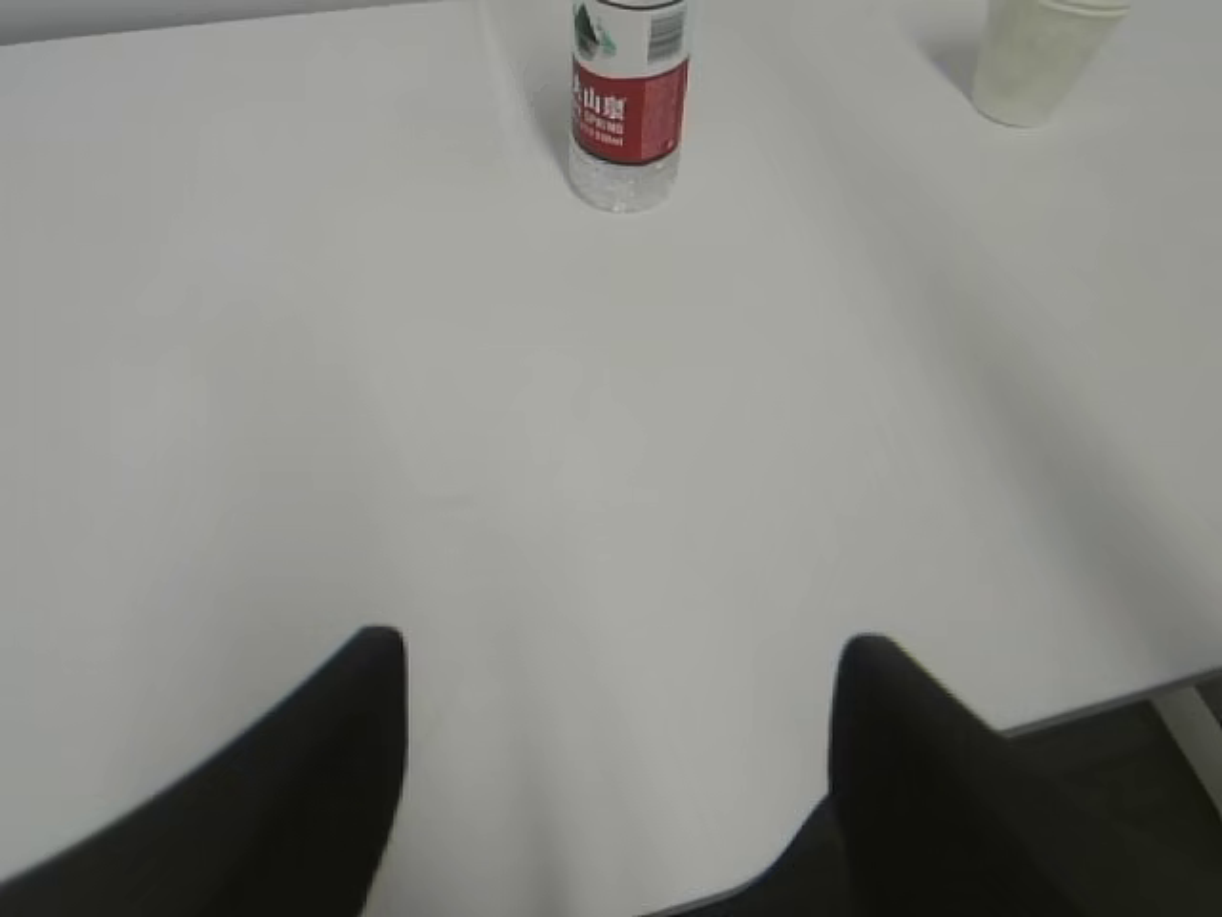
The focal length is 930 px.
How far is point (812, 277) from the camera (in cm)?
42.6
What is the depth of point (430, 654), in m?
0.308
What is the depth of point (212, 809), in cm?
7.4
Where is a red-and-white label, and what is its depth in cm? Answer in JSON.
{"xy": [629, 96], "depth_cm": 39.3}
